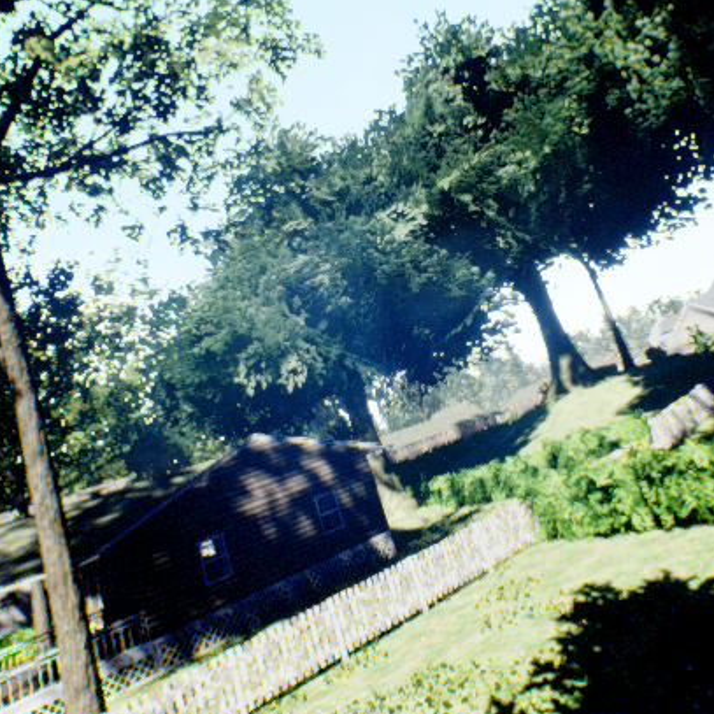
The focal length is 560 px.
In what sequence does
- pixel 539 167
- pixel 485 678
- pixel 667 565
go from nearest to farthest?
pixel 485 678 < pixel 667 565 < pixel 539 167

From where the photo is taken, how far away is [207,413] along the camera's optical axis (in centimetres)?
3899

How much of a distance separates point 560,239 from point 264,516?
94.0 ft

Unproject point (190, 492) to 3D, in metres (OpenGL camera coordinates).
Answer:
(-6.36, -4.97, -23.17)

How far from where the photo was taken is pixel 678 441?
2435 centimetres

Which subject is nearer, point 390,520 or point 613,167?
point 613,167

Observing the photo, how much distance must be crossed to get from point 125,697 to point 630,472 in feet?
55.4

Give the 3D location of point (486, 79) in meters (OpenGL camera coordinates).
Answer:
(9.11, 19.52, -36.45)

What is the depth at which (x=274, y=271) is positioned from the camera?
3494 cm

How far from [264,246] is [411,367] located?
1180 centimetres

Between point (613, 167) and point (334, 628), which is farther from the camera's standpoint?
point (613, 167)

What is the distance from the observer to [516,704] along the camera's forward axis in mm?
9220

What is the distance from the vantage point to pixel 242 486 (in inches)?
951

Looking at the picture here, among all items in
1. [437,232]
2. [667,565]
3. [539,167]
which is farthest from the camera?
[539,167]

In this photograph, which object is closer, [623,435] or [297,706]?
[297,706]

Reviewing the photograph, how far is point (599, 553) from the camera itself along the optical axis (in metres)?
14.9

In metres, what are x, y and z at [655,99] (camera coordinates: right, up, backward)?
(11.32, 9.80, -19.42)

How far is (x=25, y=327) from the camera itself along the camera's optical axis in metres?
16.4

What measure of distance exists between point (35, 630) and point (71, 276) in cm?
2791

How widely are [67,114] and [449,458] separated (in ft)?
172

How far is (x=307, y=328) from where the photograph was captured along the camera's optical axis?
32.9 meters

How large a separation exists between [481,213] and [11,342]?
26.7 meters

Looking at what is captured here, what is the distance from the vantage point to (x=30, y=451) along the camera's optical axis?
13919 mm
